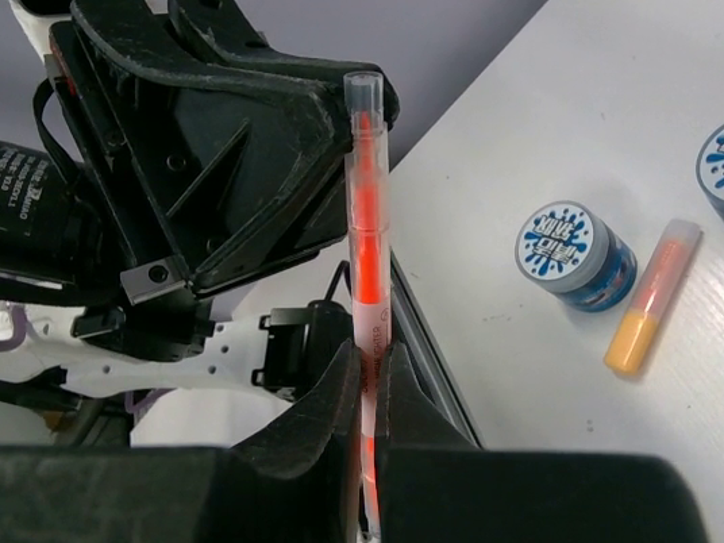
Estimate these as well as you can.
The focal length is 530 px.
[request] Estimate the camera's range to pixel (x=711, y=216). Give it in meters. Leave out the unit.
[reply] 0.358
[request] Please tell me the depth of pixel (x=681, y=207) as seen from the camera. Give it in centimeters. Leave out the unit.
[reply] 37.5
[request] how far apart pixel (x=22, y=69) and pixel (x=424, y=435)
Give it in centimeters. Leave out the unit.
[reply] 58.1
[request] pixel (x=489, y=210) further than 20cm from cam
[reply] yes
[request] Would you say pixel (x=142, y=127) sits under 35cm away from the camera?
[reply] yes
